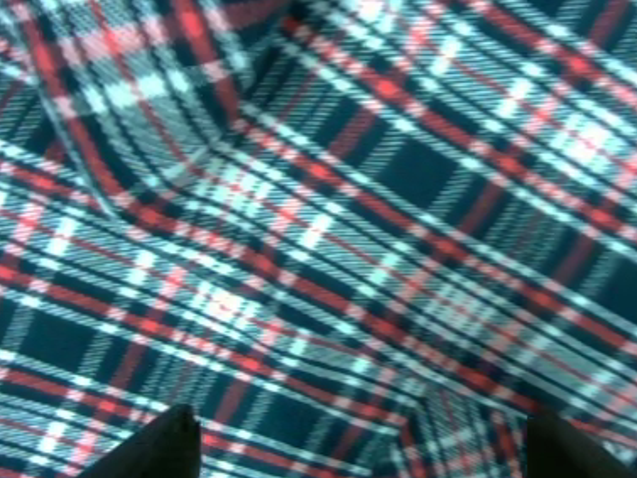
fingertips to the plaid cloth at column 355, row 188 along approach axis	9.9cm.
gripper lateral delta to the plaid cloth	Left 0.3cm.
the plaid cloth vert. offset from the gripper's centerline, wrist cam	Up 0.7cm.
